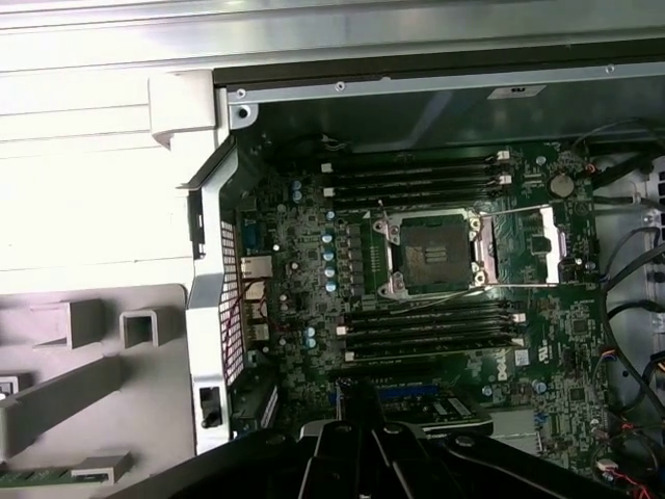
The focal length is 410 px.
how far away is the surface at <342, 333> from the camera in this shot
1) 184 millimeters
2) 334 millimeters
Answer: 2
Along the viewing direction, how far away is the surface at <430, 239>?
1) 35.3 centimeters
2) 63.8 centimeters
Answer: 1
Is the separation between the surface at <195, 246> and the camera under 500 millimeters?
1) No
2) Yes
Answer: 2
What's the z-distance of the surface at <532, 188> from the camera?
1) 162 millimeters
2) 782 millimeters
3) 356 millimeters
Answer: 3
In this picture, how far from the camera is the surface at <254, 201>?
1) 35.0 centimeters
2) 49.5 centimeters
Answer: 1
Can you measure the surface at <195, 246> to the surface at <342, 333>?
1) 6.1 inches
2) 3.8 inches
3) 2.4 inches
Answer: 1
